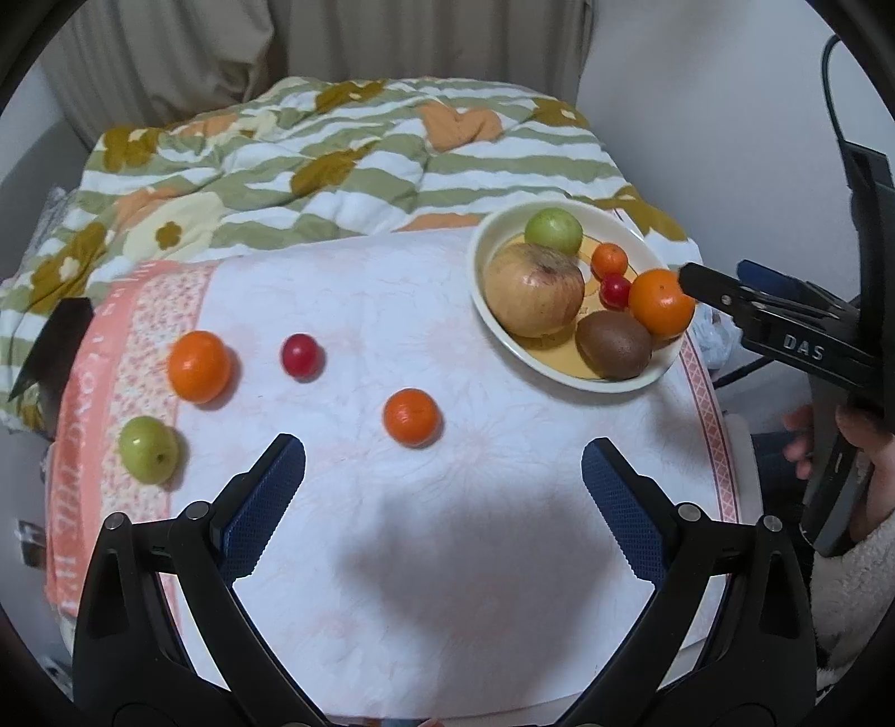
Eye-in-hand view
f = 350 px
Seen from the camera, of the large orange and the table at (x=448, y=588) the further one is the large orange.
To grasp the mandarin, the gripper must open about 3.7 cm.
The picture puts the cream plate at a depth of 24.8 cm.
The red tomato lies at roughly 23.3 cm from the camera.
